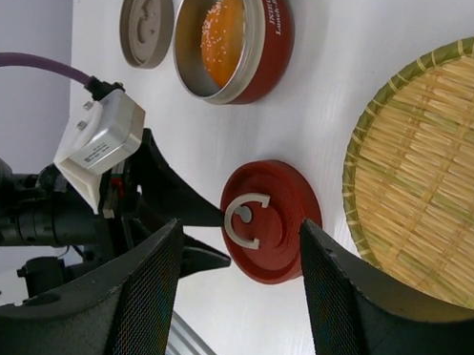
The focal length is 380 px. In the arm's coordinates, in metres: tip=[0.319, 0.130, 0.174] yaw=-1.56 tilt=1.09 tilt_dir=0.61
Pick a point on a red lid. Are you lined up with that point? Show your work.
Red lid: at (269, 198)
Where the gripper would land, going straight down: (403, 196)
Gap right in the picture ≈ -0.121 m
Gap up in the picture ≈ -0.013 m
Picture right, in the arm's axes = (cos(yaw), sin(yaw)) = (cos(-1.56), sin(-1.56)) = (0.011, -1.000)
Picture up, in the arm's axes = (-sin(yaw), cos(yaw)) = (1.000, 0.011)
Move = gap right · picture right + gap up · picture up = -0.121 · (0.011, -1.000) + (-0.013) · (1.000, 0.011) = (-0.014, 0.121) m
Goal = tip + move = (0.319, 0.130) + (-0.014, 0.121) = (0.305, 0.251) m
Distance to move = √((-0.014)² + 0.121²) = 0.122 m
Lined up (within 0.02 m)? 0.122 ≥ 0.02, so no
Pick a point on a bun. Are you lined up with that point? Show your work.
Bun: at (222, 41)
Where the gripper would land, going straight down: (403, 196)
Gap right in the picture ≈ -0.137 m
Gap up in the picture ≈ 0.122 m
Picture right, in the arm's axes = (cos(yaw), sin(yaw)) = (cos(-1.56), sin(-1.56)) = (0.011, -1.000)
Picture up, in the arm's axes = (-sin(yaw), cos(yaw)) = (1.000, 0.011)
Move = gap right · picture right + gap up · picture up = -0.137 · (0.011, -1.000) + 0.122 · (1.000, 0.011) = (0.120, 0.138) m
Goal = tip + move = (0.319, 0.130) + (0.120, 0.138) = (0.439, 0.268) m
Distance to move = √(0.120² + 0.138²) = 0.183 m
Lined up (within 0.02 m)? 0.183 ≥ 0.02, so no
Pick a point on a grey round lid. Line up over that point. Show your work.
Grey round lid: at (148, 12)
Where the gripper would land, going straight down: (403, 196)
Gap right in the picture ≈ -0.352 m
Gap up in the picture ≈ 0.217 m
Picture right, in the arm's axes = (cos(yaw), sin(yaw)) = (cos(-1.56), sin(-1.56)) = (0.011, -1.000)
Picture up, in the arm's axes = (-sin(yaw), cos(yaw)) = (1.000, 0.011)
Move = gap right · picture right + gap up · picture up = -0.352 · (0.011, -1.000) + 0.217 · (1.000, 0.011) = (0.213, 0.354) m
Goal = tip + move = (0.319, 0.130) + (0.213, 0.354) = (0.532, 0.484) m
Distance to move = √(0.213² + 0.354²) = 0.413 m
Already lined up (within 0.02 m)? 0.413 ≥ 0.02, so no
